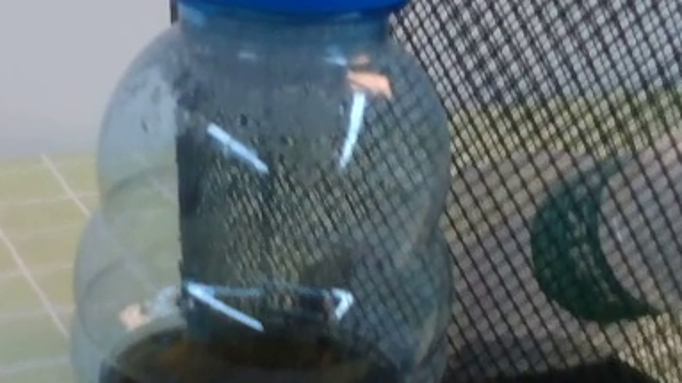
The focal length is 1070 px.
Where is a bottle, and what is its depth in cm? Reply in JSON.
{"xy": [262, 271], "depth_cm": 18.0}
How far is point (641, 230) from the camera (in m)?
0.247
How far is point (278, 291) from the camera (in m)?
0.181
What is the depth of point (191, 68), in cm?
17.0
